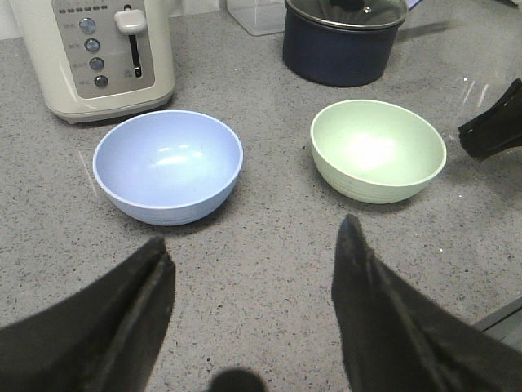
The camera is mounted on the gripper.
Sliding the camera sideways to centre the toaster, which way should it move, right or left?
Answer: left
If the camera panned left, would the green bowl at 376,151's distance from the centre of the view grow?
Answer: yes
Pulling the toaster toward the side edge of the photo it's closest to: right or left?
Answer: left
